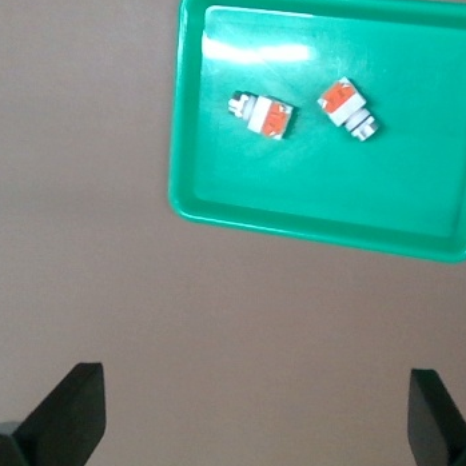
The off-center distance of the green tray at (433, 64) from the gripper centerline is 0.15 m to the right.
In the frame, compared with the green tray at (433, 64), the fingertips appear lower.
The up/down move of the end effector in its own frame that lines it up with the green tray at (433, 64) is 0.17 m up.
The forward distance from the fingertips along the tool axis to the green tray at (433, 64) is 0.37 m.
